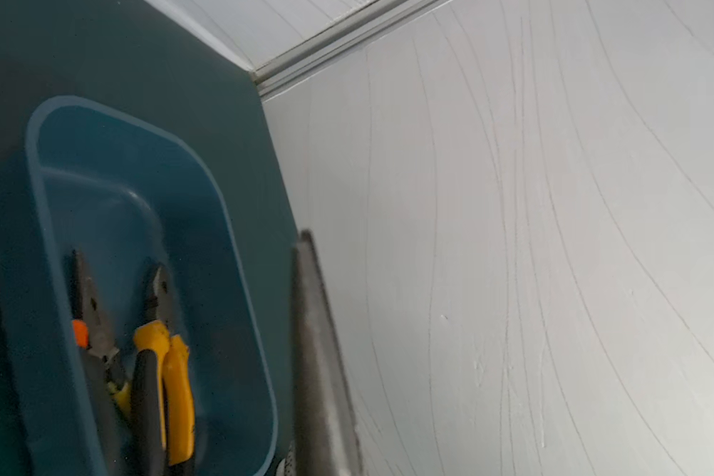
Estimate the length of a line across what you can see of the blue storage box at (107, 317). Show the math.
Actual span ≈ 15.9 cm
Opposite edges: (6, 338), (246, 289)
Span in the image = √((246 - 6)² + (338 - 289)²) = 245 px
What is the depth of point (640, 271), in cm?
56.7
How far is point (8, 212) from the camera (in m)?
0.255
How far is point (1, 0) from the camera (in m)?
0.333
